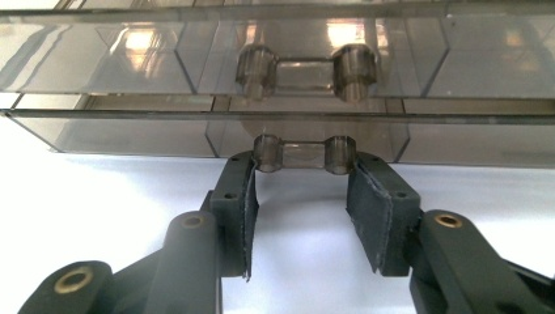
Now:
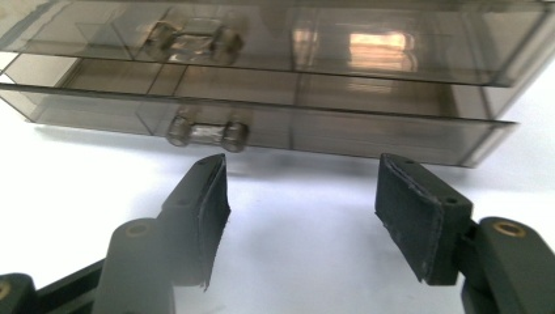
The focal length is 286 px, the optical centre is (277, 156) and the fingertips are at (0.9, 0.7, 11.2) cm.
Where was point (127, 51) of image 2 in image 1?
[189, 85]
